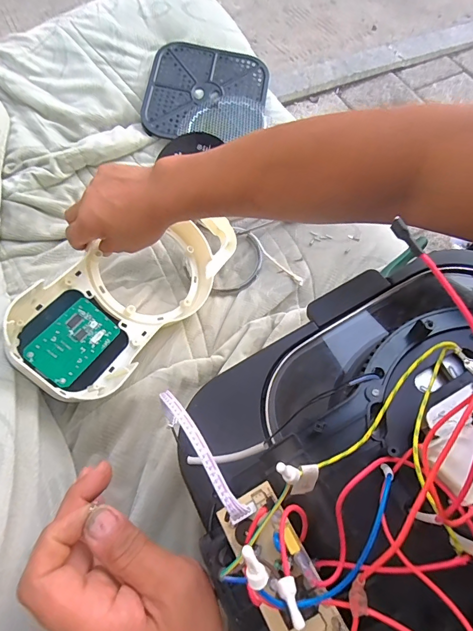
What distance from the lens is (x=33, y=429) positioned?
35.1cm

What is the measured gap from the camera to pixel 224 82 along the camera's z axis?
67.6 centimetres

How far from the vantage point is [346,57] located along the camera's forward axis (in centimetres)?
129.2

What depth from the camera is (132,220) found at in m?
0.374

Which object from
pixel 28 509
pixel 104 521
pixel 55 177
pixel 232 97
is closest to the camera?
pixel 104 521

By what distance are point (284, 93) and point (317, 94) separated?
0.116 meters

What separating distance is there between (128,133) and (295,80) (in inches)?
32.98

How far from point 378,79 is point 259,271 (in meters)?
1.117

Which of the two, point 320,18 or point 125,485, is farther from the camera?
point 320,18

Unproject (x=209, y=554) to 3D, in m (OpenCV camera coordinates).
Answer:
(-0.018, 0.155, 0.234)

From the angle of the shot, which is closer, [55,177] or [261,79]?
[55,177]

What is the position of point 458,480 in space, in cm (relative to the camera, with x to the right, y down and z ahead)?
(11.6, 8.6, 18.9)

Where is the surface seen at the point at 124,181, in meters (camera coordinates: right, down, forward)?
(-0.119, -0.142, 0.383)

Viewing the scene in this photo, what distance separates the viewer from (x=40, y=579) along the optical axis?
201 millimetres

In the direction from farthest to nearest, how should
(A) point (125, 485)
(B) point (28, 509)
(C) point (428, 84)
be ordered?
(C) point (428, 84) → (A) point (125, 485) → (B) point (28, 509)

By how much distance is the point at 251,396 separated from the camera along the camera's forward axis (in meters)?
0.311

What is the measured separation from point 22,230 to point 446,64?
1.545 metres

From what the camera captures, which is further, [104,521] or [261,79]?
[261,79]

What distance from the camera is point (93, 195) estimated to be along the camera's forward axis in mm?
387

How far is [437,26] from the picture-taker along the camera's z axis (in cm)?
140.5

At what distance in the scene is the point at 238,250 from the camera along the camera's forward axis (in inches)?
23.61

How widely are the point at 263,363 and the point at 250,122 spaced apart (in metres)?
0.489

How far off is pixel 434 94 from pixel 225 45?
3.261ft
